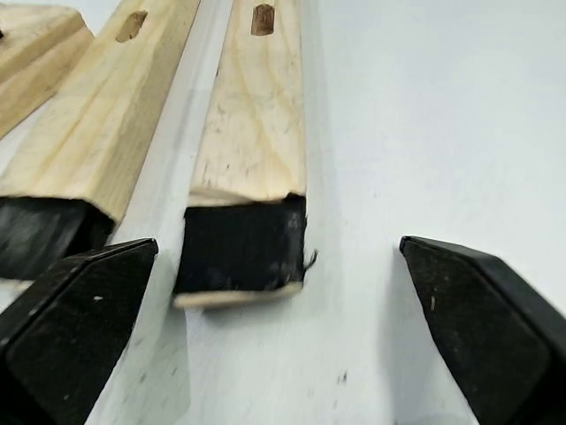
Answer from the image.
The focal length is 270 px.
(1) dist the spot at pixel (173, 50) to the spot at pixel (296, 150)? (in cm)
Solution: approx. 10.8 centimetres
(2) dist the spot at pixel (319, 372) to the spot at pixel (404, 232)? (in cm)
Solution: approx. 5.9 centimetres
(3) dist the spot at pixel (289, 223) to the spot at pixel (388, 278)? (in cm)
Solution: approx. 4.2 centimetres
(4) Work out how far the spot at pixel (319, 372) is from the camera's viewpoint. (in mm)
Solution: approx. 83 millimetres
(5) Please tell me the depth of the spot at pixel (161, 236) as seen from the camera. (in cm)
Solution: approx. 10.6 centimetres
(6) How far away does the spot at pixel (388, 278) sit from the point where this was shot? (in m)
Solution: approx. 0.096 metres
